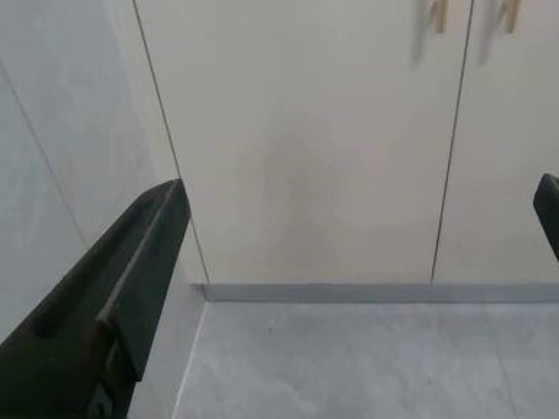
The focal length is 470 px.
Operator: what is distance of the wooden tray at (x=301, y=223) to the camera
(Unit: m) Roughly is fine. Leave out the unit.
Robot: not found
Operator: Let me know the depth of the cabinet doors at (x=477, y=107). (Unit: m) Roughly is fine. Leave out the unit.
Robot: 0.58
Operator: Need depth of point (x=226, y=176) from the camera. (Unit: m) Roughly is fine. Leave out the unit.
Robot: 0.69
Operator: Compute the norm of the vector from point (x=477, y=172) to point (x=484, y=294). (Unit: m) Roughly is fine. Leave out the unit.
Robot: 0.32
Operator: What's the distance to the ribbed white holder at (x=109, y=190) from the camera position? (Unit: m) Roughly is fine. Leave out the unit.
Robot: no ribbed white holder in view
